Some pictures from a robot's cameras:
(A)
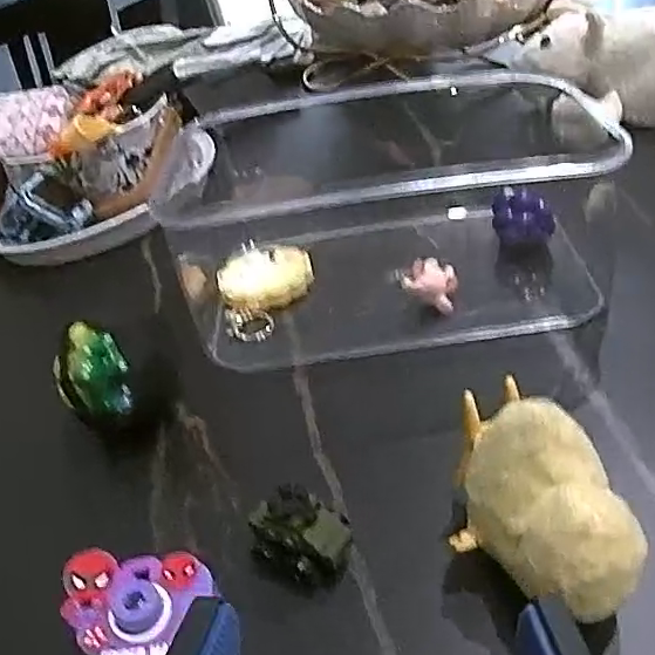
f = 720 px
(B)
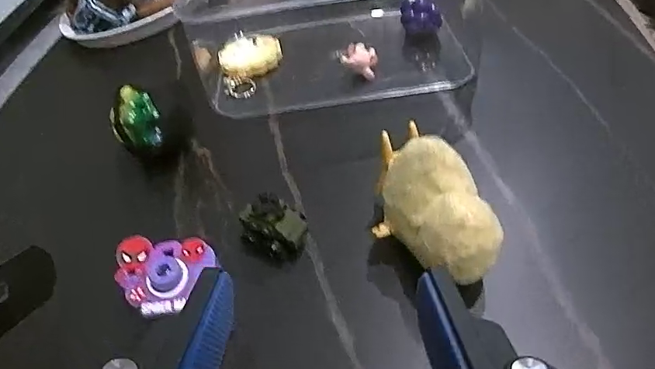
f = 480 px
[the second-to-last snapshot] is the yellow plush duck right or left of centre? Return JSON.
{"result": "right"}
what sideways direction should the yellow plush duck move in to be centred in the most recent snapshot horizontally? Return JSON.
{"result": "left"}
